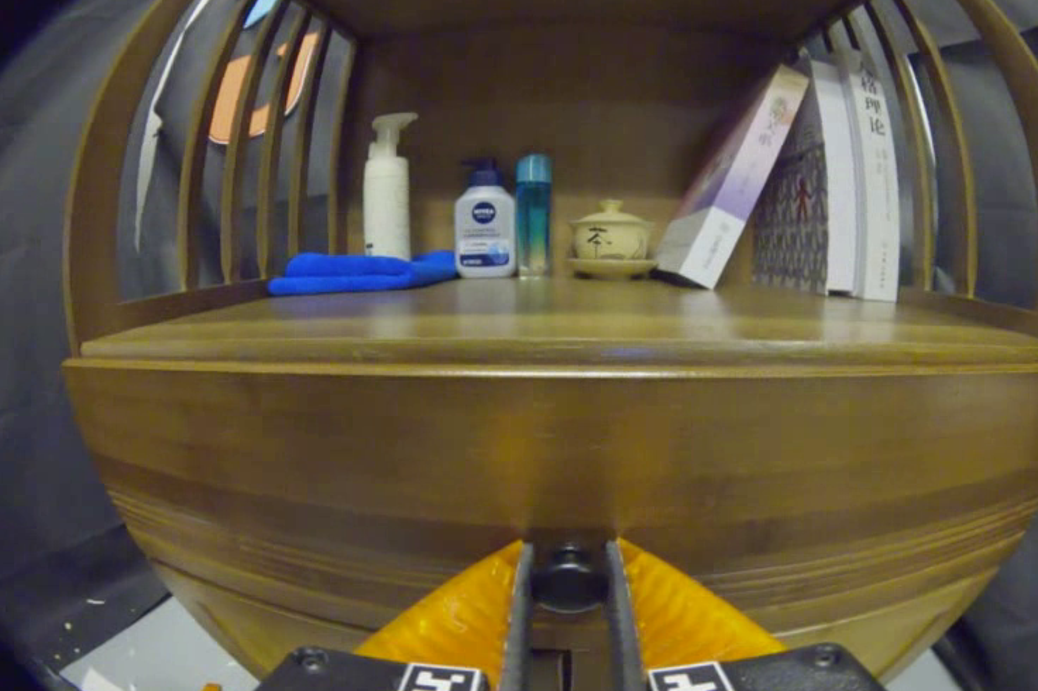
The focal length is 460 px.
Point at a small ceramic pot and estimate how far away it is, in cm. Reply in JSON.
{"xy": [608, 234], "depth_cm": 38.4}
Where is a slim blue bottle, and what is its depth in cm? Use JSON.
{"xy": [533, 167], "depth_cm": 39.7}
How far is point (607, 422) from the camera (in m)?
0.138
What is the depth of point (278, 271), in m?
0.342
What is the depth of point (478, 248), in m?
0.427
